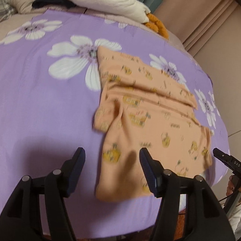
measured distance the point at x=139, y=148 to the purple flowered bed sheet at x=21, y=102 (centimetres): 19.2
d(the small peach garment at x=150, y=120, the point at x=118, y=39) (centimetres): 36.1
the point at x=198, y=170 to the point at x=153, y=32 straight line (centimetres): 72.2
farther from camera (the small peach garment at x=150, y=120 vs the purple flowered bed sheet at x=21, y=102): small peach garment
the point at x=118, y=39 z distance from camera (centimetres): 36.6
